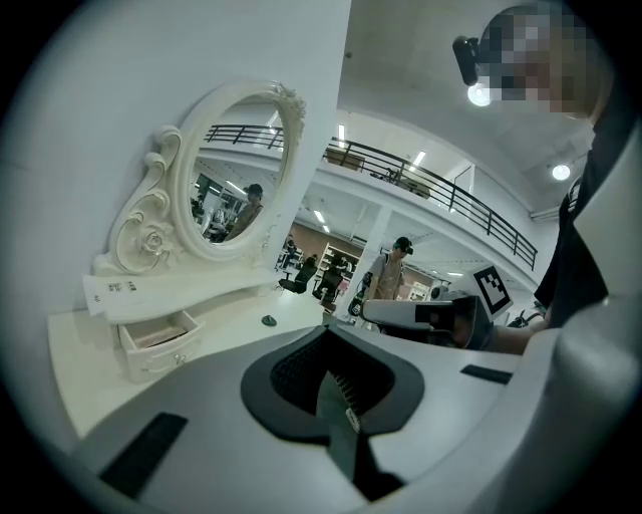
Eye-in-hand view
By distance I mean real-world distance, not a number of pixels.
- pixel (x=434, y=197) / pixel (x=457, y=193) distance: 0.67 m.
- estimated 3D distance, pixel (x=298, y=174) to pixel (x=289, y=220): 0.32 m.
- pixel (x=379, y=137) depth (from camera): 3.48 m.
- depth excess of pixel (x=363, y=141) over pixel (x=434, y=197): 0.76 m.
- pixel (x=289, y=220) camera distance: 1.00 m.
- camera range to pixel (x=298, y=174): 0.79 m.
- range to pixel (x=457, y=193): 2.80 m.
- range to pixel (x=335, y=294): 3.46 m.
